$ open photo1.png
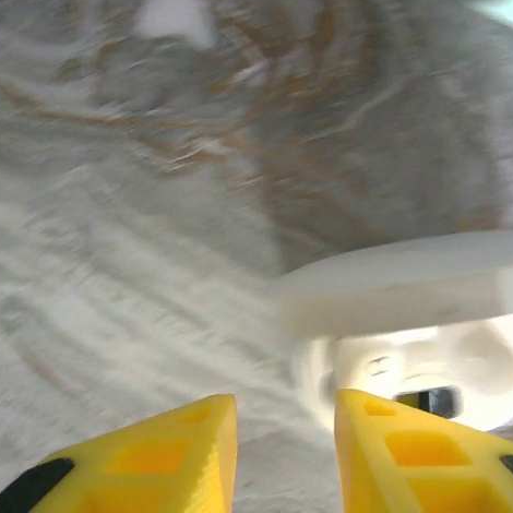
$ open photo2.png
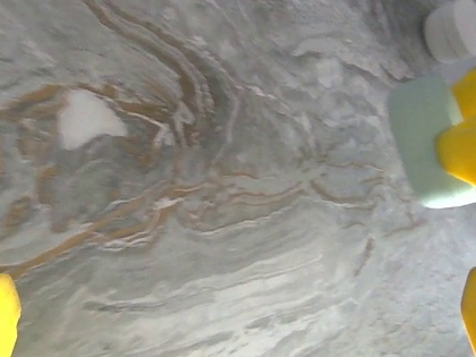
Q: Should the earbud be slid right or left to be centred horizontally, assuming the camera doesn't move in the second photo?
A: left
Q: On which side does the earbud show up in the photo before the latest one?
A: left
